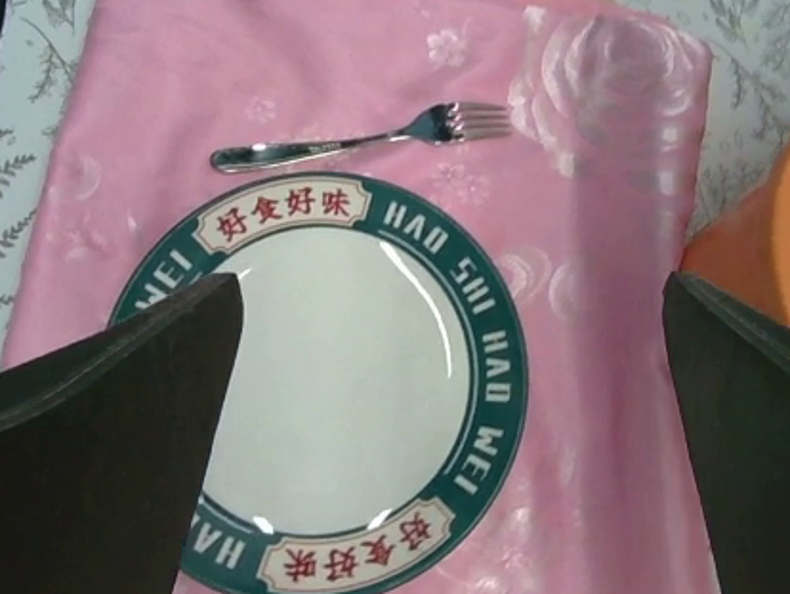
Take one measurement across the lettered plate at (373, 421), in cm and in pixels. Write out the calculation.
Real size ~ 19.7 cm
Edges: (276, 179), (391, 587)
Size in the image = sqrt((391 - 276)**2 + (587 - 179)**2) = 424 px
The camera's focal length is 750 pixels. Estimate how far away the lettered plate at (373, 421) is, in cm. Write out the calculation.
Distance from the camera = focal length * real size / size in the image = 750 * 19.7 / 424 = 34.8 cm
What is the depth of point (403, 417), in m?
0.36
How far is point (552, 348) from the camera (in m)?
0.39
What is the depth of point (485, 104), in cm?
43.0
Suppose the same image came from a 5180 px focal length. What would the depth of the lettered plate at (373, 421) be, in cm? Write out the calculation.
Distance from the camera = focal length * real size / size in the image = 5180 * 19.7 / 424 = 240.7 cm
